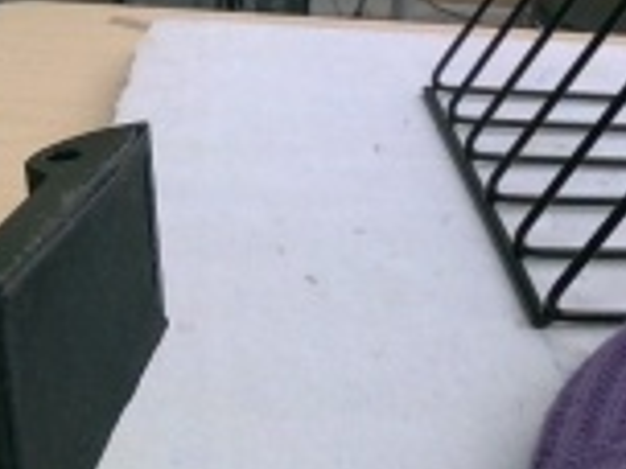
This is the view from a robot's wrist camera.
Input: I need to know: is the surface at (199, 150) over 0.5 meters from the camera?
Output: no
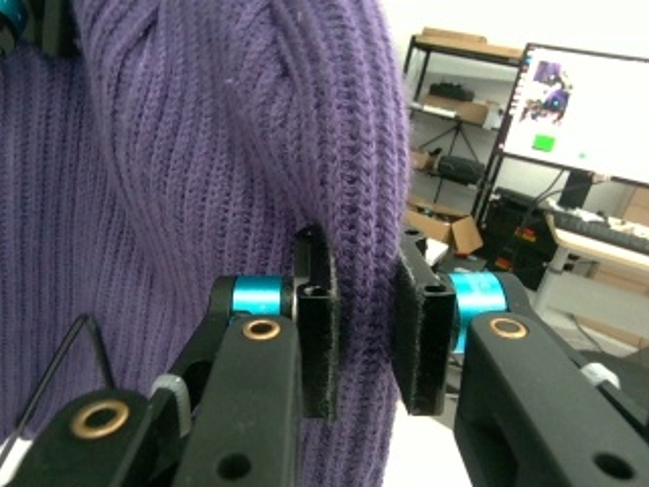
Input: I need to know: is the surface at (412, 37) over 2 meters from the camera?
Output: yes
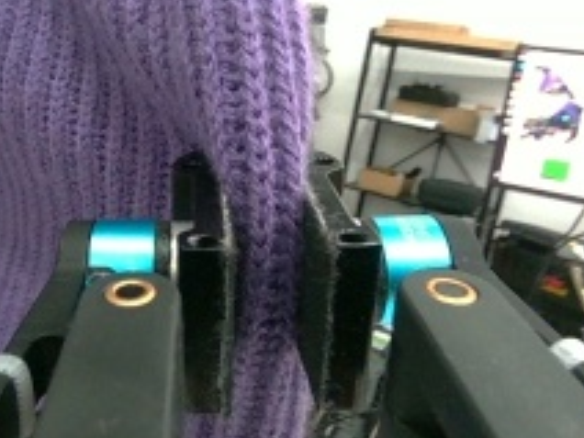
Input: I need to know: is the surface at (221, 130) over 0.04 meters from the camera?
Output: yes
